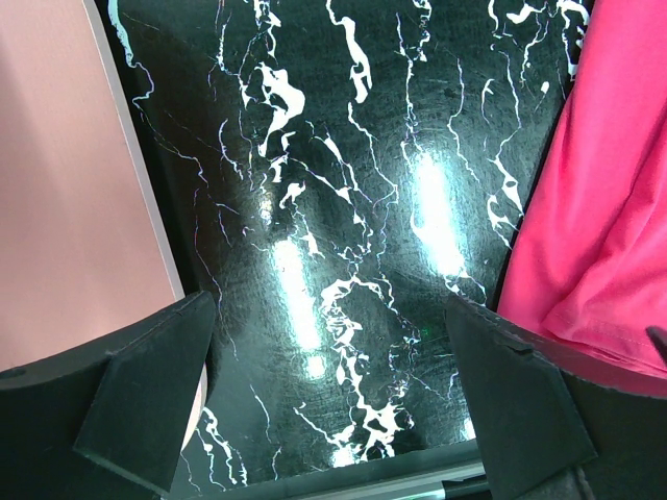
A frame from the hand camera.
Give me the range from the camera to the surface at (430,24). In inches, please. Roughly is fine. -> about 10 inches
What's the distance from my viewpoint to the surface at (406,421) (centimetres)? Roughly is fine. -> about 32 centimetres
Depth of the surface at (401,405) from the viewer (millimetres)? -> about 322 millimetres
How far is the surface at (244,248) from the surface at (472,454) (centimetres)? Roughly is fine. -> about 26 centimetres
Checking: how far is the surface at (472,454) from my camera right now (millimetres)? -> about 345 millimetres
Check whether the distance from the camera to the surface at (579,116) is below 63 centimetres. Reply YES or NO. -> YES
